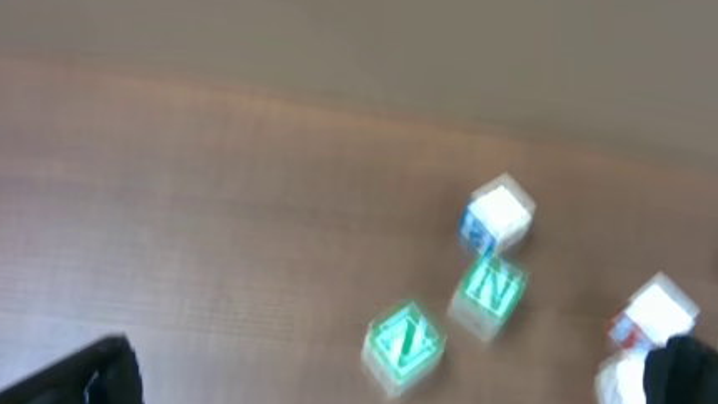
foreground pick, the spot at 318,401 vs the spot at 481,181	The spot at 318,401.
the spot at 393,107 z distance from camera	0.40 m.
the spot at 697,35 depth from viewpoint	0.30 m.
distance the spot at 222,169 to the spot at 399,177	0.12 m.
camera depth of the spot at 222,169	0.36 m.
